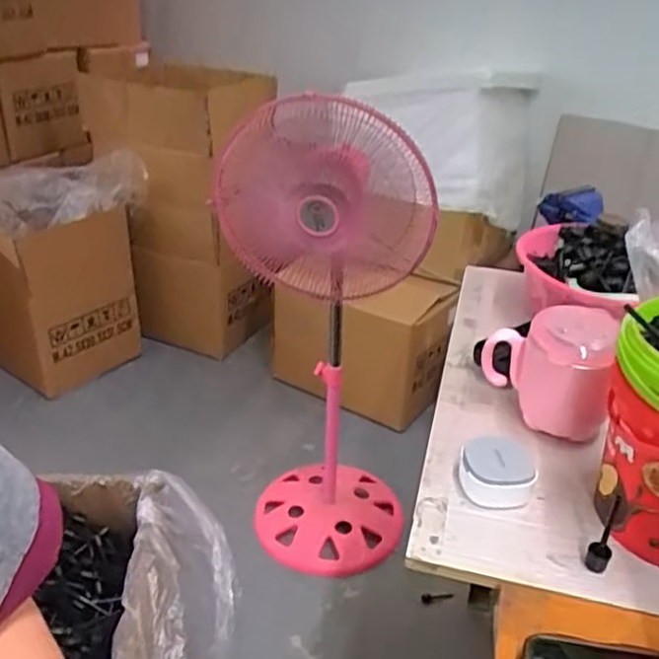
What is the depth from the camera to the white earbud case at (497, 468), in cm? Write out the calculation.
Opposite edges: (457, 473), (537, 473)
Real size parallel to the image plane ~ 6.2 cm
Size in the image = 537 - 457 = 80 px
Focal length ~ 700 px
Distance from the camera = focal length * real size / size in the image = 700 * 6.2 / 80 = 54.2 cm
